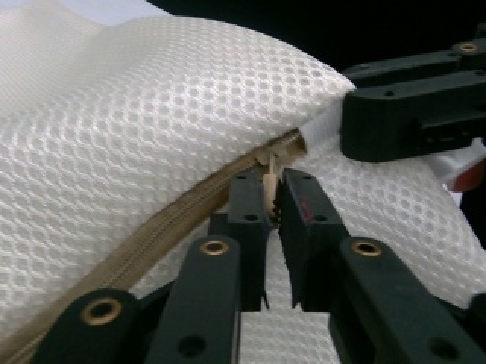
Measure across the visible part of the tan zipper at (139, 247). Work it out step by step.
True span ≈ 1.1 cm
Edge pixels: (130, 235), (153, 264)
Span in pixels = √((153 − 130)² + (264 − 235)²) = 37 px
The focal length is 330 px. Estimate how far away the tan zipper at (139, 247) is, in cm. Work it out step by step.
Depth = focal length × true span ÷ span in pixels = 330 × 1.1 ÷ 37 = 9.8 cm
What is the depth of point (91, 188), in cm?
10.8
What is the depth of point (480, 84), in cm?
10.3
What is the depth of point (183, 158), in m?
0.102
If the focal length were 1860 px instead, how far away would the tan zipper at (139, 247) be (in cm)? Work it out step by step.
Depth = focal length × true span ÷ span in pixels = 1860 × 1.1 ÷ 37 = 55.3 cm
